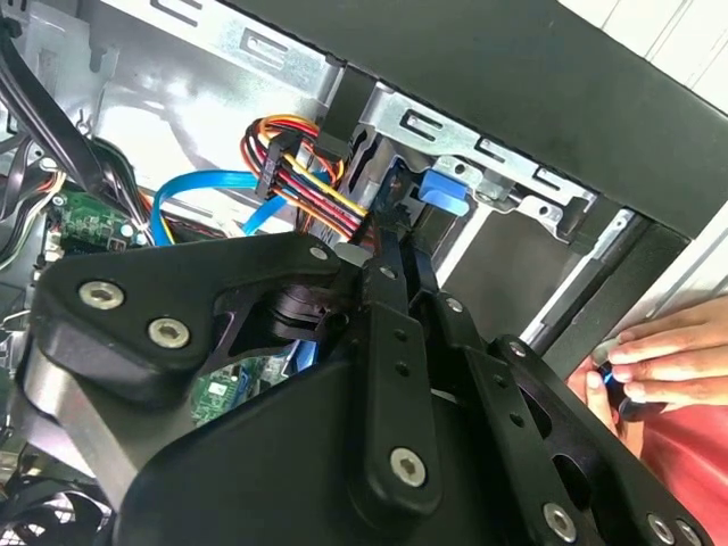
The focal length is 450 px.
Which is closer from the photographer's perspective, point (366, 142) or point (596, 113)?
point (596, 113)

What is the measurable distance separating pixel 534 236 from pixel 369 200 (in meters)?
0.098

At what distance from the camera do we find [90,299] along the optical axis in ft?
0.220

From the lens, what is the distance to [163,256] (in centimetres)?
8.3

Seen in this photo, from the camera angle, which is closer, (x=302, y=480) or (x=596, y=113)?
(x=302, y=480)

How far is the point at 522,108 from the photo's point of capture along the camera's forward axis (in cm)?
12.5

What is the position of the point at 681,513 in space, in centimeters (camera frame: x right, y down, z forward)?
(5.9, 4.5, 8.2)

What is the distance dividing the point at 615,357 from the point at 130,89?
1.406 feet

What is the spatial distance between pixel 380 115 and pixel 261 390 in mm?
260

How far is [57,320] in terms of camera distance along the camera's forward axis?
6.3 centimetres

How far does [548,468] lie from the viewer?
7.5 centimetres

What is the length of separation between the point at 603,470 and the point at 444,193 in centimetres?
9.0

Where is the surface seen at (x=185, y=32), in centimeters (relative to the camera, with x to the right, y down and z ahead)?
(-4.4, -5.9, 11.1)

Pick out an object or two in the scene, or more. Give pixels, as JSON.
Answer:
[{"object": "flat blue data cable", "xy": [203, 180]}]

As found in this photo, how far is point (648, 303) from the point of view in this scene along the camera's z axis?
1.311ft

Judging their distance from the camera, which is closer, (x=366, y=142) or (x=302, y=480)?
(x=302, y=480)

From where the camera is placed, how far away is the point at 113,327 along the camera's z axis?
0.065 m

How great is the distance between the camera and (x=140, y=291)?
0.073 meters
